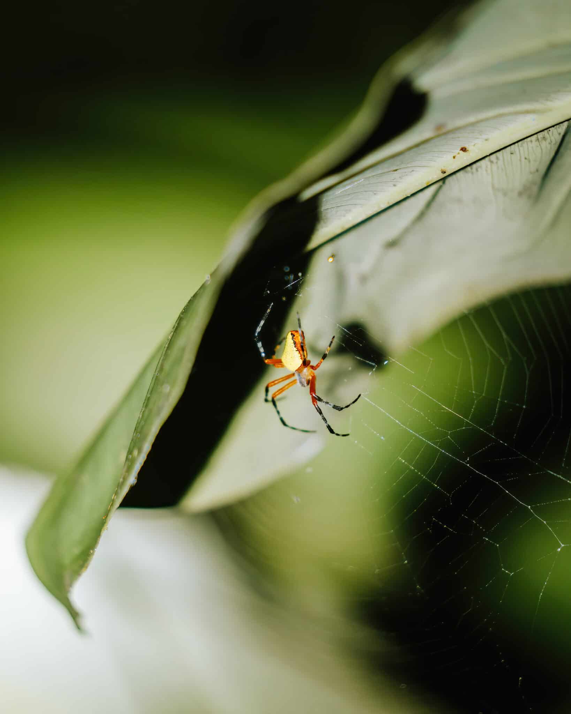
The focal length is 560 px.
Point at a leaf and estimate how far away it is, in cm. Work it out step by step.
Position in the image: (111, 460)
Edges: (43, 583), (220, 271)
Apparent size = √((220 − 43)² + (583 − 271)²) = 359 px
Physical size ≈ 6.8 cm
Depth = focal length × physical size / apparent size = 560 × 6.8 / 359 = 10.6 cm
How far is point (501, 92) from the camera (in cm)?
12.2
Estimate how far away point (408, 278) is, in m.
0.155
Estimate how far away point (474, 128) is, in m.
0.122
